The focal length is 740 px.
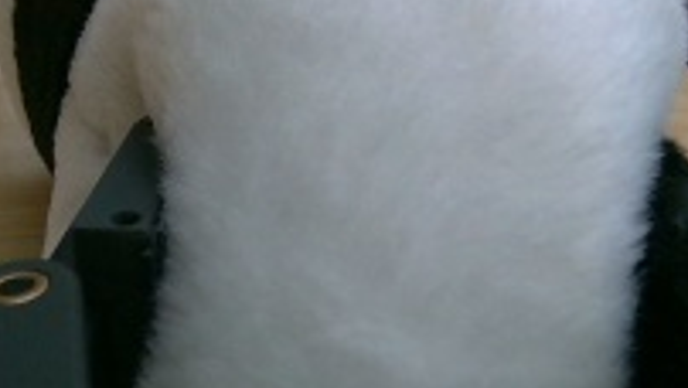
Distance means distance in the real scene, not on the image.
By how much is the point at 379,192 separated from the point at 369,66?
0.043 feet

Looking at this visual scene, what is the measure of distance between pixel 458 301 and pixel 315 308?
0.049ft

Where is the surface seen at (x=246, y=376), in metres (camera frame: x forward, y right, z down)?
(0.080, -0.010, 0.019)

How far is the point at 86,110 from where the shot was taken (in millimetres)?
106

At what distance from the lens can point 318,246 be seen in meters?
0.079

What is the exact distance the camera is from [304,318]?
0.079m

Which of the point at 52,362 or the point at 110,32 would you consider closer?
the point at 52,362

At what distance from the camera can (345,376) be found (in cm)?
7.8

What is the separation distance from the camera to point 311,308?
3.10 inches

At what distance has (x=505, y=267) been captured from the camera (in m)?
0.076

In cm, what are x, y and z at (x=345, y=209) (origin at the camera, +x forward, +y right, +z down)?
(7.8, 0.0, 0.2)

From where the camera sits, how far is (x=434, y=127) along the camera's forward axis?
0.077 m

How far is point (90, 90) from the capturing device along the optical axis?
103 millimetres

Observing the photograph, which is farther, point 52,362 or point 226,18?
point 226,18

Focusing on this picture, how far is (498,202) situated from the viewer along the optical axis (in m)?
0.076

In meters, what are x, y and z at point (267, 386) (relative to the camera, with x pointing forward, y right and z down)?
(0.079, -0.008, 0.020)

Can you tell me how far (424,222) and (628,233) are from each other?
0.021m
